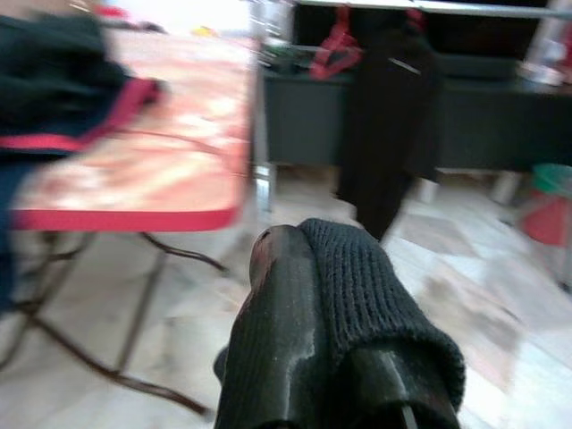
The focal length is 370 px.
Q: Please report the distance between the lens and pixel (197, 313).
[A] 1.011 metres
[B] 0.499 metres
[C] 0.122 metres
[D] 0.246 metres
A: A
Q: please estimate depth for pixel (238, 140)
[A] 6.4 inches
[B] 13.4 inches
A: B
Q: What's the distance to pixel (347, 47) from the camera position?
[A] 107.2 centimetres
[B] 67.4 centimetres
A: A
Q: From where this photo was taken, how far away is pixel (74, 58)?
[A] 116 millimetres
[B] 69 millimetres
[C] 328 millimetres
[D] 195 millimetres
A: C
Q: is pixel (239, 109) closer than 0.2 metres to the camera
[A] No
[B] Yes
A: A
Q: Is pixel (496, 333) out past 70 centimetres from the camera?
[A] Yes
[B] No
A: A
